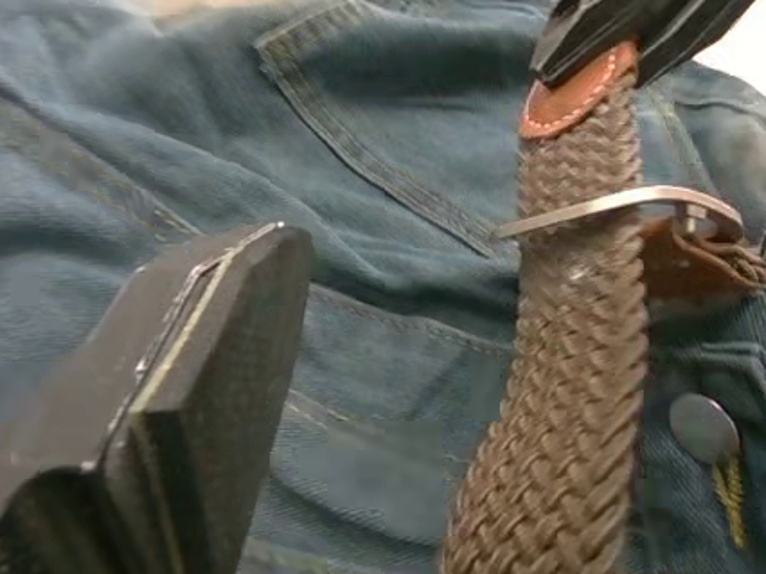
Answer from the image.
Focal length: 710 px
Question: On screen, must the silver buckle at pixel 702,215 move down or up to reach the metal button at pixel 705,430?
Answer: Down.

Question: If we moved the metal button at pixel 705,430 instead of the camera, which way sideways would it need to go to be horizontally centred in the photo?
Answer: Left.

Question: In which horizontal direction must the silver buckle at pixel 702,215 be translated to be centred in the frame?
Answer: Left.

